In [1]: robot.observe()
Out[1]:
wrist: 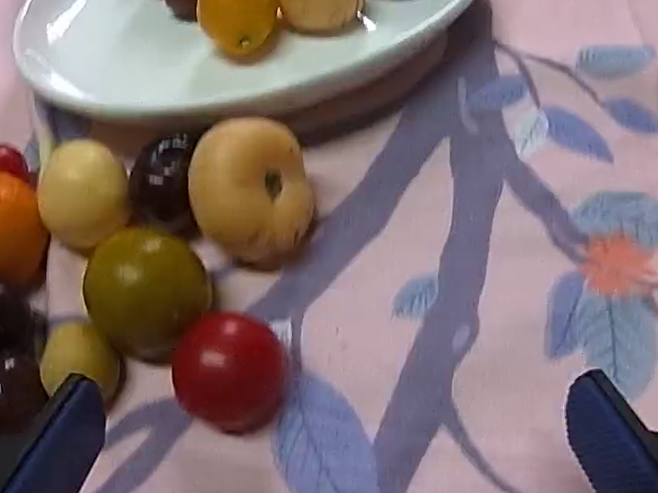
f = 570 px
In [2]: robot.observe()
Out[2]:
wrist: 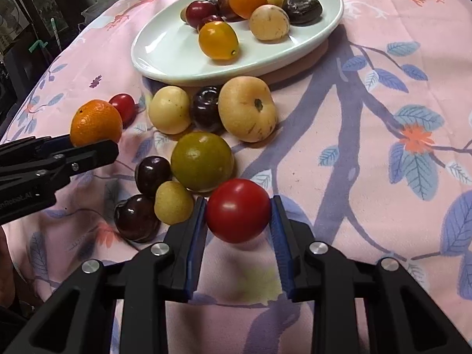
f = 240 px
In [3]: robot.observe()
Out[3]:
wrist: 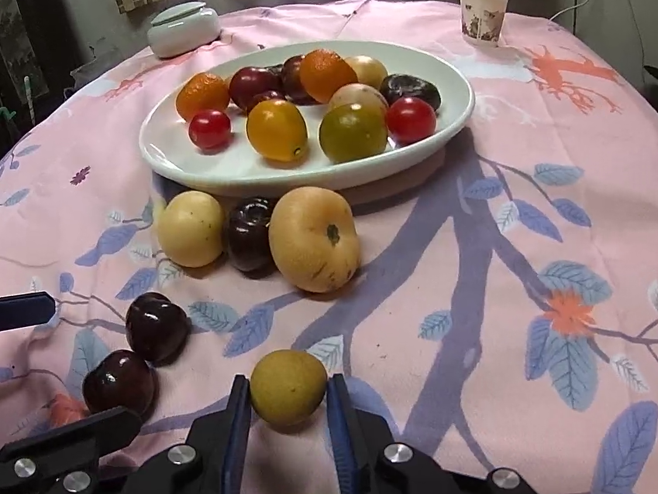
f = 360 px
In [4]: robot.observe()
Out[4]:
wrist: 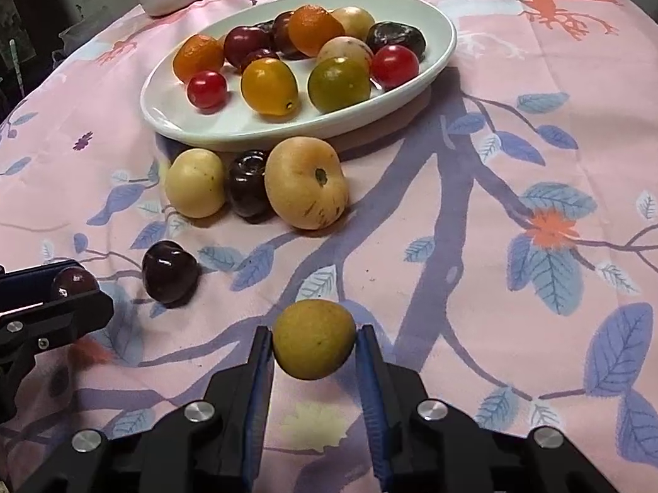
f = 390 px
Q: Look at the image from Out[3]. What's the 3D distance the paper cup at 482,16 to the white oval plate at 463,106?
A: 30 cm or so.
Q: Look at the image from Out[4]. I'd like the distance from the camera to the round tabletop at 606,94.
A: I'd say 21 cm.
